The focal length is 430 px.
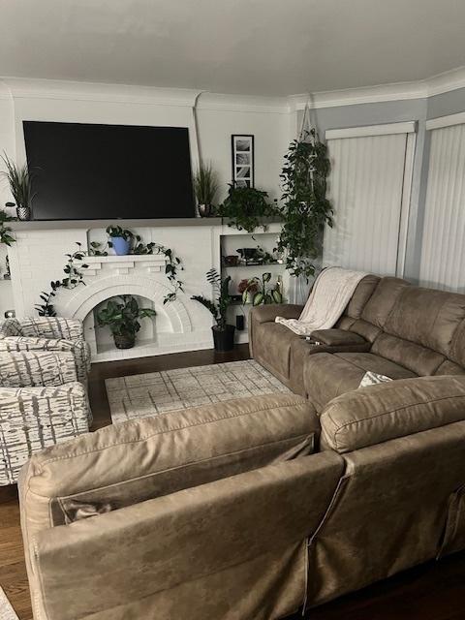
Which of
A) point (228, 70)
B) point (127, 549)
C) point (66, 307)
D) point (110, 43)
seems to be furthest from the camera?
point (66, 307)

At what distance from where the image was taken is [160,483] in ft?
4.02

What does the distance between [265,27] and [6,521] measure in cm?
321

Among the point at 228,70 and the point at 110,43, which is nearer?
the point at 110,43

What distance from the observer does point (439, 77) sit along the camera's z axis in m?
3.77

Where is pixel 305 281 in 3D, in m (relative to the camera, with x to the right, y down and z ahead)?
(0.85, -0.33, 4.98)

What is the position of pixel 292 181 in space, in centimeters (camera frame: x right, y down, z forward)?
(63, -136, 456)

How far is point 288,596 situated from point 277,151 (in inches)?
173

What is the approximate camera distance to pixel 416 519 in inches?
64.2

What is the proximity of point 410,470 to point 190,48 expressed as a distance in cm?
304

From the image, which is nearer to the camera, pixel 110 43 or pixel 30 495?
pixel 30 495

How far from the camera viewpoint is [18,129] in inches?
157

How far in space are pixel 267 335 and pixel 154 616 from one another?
2.77 metres

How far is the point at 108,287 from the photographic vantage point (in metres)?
4.42

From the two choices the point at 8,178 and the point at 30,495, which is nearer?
the point at 30,495

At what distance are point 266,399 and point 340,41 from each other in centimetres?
268

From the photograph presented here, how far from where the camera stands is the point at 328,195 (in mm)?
4719

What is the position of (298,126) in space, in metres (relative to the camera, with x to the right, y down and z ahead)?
(0.72, -2.00, 4.68)

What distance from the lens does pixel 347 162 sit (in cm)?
456

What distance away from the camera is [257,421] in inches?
53.5

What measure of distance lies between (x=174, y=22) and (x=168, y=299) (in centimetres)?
260

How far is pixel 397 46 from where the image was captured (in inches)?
120

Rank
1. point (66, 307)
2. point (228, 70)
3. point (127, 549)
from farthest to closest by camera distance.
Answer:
point (66, 307) > point (228, 70) > point (127, 549)
